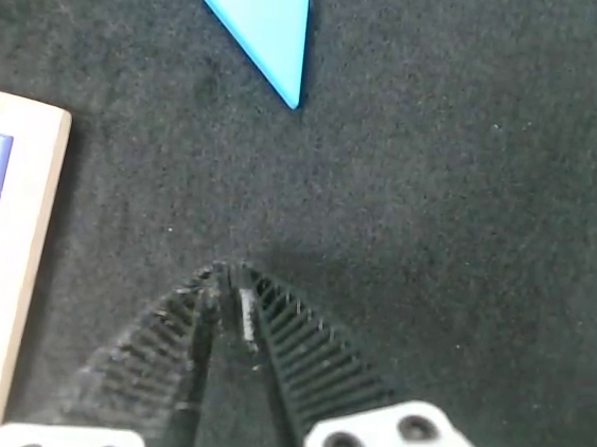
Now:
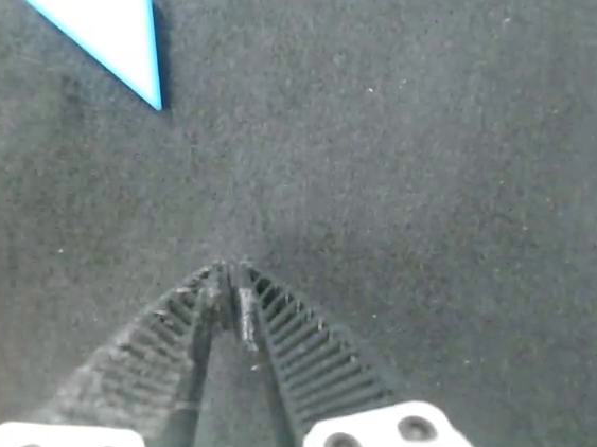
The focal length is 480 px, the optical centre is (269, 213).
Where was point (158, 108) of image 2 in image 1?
[292, 106]
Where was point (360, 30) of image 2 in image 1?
[498, 65]
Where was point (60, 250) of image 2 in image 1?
[170, 229]
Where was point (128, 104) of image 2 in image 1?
[262, 96]
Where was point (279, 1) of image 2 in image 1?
[426, 22]
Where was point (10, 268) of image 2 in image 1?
[118, 238]
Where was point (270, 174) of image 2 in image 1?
[386, 191]
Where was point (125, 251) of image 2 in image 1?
[233, 241]
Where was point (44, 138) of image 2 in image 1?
[174, 114]
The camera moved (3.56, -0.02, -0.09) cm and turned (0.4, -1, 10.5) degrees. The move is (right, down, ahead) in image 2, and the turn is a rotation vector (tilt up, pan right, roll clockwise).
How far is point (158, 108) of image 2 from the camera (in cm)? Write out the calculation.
Same point in image 1: (292, 106)
Lens distortion: small
Corrected for the turn = (292, 106) rotated by (-0.4, 1, -10.5) degrees = (281, 106)
Parallax in x = 281 − 158 = 123 px
Pixels from centre = 281 − 269 = 12 px
Depth = (focal length × move right − pixels from centre × move ahead) / parallax = (480 × 3.56 − 12 × (-0.09)) / 123 = (1708.8 − (-1.08)) / 123 = 1709.88 / 123 = 13.9 cm
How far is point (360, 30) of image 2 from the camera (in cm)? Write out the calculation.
Same point in image 1: (498, 65)
Lens distortion: small
Corrected for the turn = (498, 65) rotated by (-0.4, 1, -10.5) degrees = (477, 27)
Parallax in x = 477 − 360 = 117 px
Pixels from centre = 477 − 269 = 208 px
Depth = (focal length × move right − pixels from centre × move ahead) / parallax = (480 × 3.56 − 208 × (-0.09)) / 117 = (1708.8 − (-18.72)) / 117 = 1727.52 / 117 = 14.8 cm
